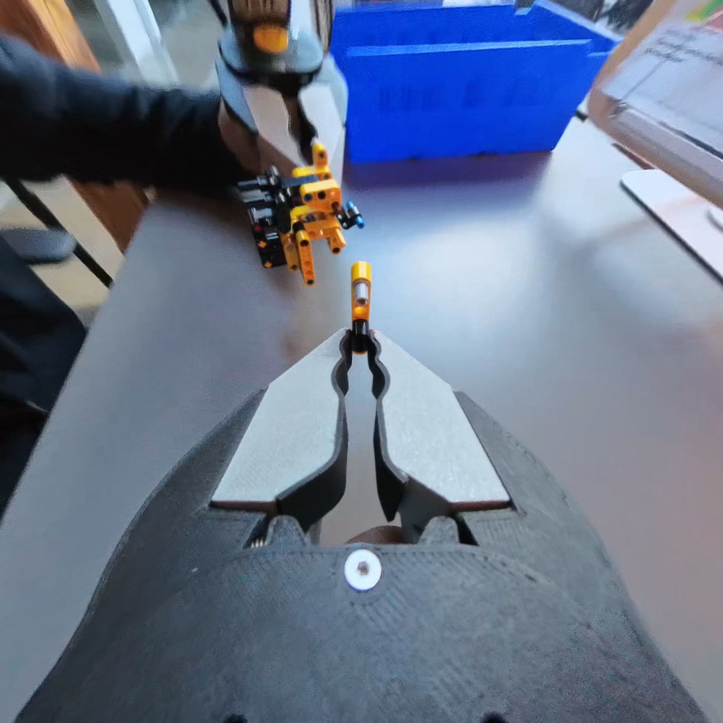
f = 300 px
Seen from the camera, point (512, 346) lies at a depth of 22.6cm.
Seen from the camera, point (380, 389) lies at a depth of 10.5cm.
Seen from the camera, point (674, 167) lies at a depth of 24.1cm.
